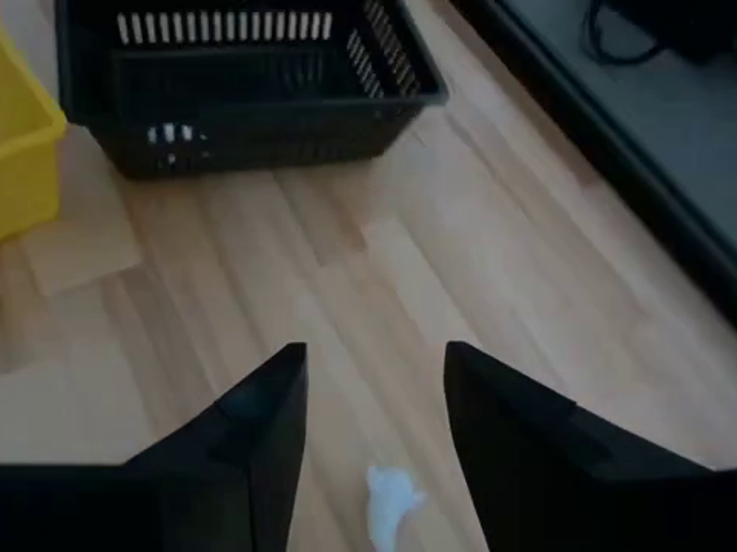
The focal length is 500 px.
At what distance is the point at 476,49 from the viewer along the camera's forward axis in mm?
335

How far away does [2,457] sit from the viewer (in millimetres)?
159

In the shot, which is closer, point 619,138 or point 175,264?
point 175,264

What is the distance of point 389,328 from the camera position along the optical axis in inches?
8.77

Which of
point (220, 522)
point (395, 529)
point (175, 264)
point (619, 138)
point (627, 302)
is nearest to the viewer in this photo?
point (220, 522)

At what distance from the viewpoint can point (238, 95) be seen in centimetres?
25.7

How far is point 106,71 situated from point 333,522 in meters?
0.23

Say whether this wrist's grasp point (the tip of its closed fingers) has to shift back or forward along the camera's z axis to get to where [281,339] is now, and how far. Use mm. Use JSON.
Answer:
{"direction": "forward", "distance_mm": 97}

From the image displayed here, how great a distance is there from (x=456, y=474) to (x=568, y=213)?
0.16 m

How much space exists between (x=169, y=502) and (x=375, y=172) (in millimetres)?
239

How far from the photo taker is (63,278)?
0.633ft

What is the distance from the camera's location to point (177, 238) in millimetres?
215

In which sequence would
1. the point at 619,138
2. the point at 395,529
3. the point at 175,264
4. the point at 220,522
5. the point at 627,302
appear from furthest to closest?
the point at 619,138 → the point at 627,302 → the point at 175,264 → the point at 395,529 → the point at 220,522

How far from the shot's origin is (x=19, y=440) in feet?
0.53

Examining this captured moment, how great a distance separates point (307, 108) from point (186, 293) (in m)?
0.09

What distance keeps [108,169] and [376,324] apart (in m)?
0.14

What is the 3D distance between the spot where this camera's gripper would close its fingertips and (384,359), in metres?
0.11

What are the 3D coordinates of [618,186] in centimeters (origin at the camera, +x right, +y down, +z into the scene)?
(14.2, -5.1, 29.8)

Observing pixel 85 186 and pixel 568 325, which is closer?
pixel 85 186

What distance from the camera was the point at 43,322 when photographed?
0.18 m

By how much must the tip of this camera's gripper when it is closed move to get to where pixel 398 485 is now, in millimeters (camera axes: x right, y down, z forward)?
(10, 60, 80)

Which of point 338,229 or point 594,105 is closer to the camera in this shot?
point 338,229

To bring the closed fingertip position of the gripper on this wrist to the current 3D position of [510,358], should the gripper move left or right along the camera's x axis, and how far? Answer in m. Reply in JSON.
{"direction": "right", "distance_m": 0.063}

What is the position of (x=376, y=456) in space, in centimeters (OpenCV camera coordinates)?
(0.3, 7.0, 19.5)

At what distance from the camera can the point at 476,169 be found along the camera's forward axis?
0.931 ft

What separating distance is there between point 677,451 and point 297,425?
0.709 ft

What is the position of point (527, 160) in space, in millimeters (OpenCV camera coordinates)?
(91, -67, 298)
